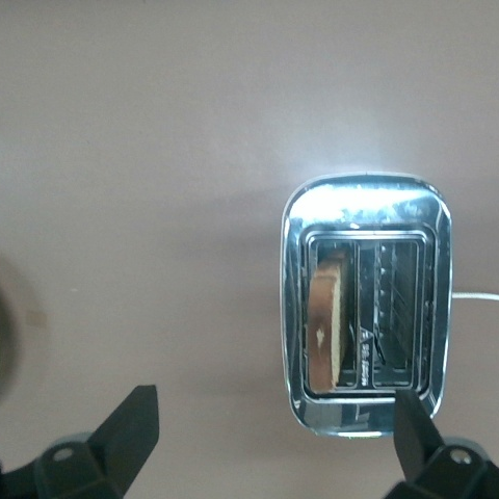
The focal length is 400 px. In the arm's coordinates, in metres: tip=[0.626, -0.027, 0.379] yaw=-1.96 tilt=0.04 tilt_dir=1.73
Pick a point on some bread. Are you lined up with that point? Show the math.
Bread: pixel (329, 286)
Spot straight below the gripper: (301, 286)
Offset right in the image: about 0.024 m
Offset up in the image: about 0.009 m
Image right, in the arm's axes = (cos(yaw), sin(yaw)) = (cos(-1.96), sin(-1.96)) = (-0.379, -0.925)
Image up, in the arm's axes = (-sin(yaw), cos(yaw)) = (0.925, -0.379)
Move = offset right * image right + offset up * image up = 0.024 * (-0.379, -0.925) + 0.009 * (0.925, -0.379) = (-0.001, -0.026) m
Target = tip + move = (0.626, -0.027) + (-0.001, -0.026) = (0.625, -0.053) m
Distance to move = sqrt((-0.001)^2 + (-0.026)^2) = 0.026 m
Lined up (within 0.02 m)? 0.026 >= 0.02, so no
